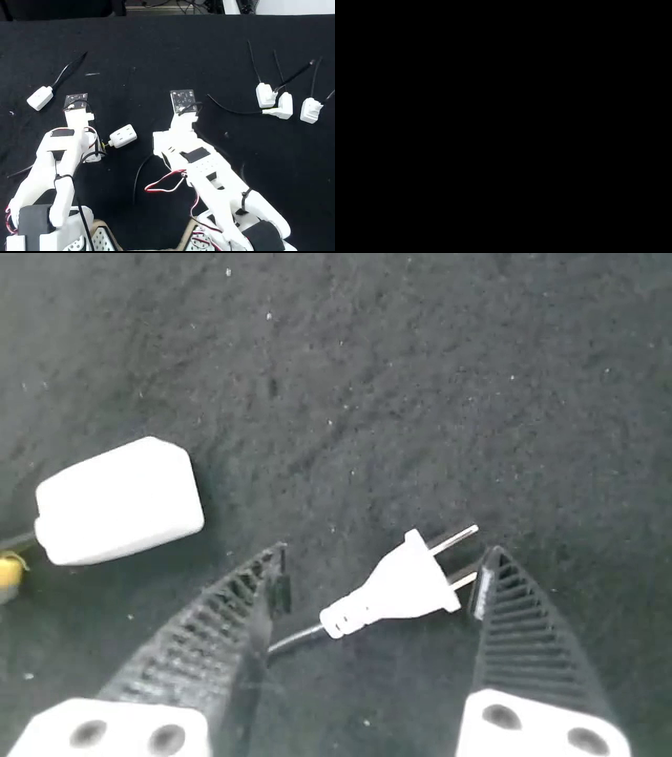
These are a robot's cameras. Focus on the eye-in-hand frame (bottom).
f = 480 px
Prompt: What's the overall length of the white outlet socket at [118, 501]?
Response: ~5.5 centimeters

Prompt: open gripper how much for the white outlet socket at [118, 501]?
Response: ~3.4 centimeters

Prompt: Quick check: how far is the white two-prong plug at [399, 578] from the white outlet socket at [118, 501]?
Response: ~9.2 centimeters

